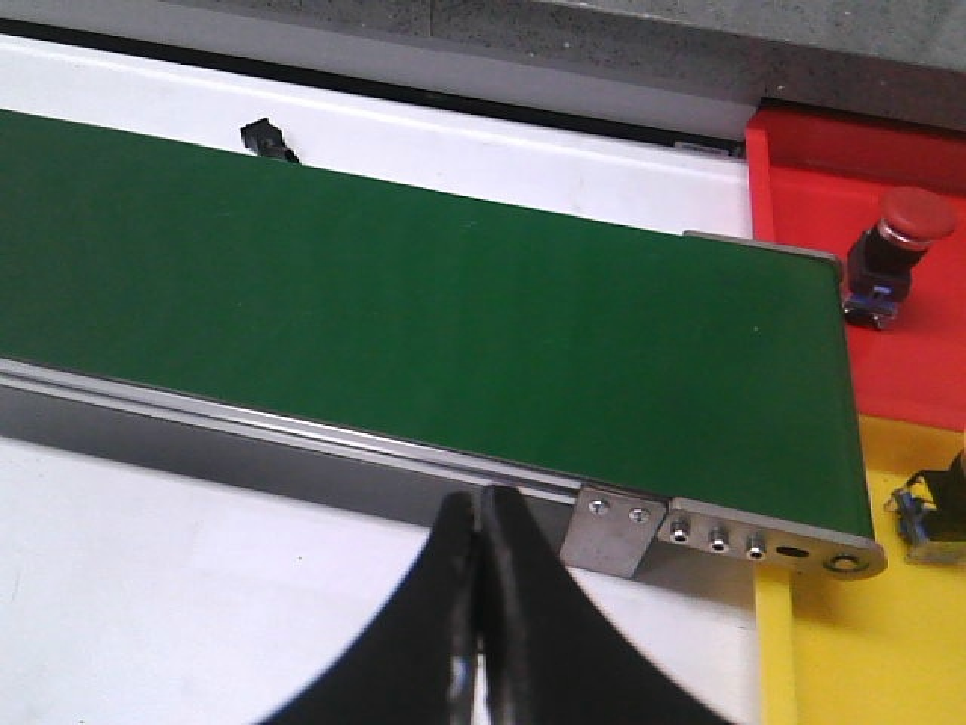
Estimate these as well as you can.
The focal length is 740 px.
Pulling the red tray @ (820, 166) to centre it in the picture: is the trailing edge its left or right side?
right

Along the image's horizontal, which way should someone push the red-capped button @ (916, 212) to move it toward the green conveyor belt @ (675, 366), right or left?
left

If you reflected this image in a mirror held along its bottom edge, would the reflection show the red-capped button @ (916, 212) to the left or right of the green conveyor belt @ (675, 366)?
right

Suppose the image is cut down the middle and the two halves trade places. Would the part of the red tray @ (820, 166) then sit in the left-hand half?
yes

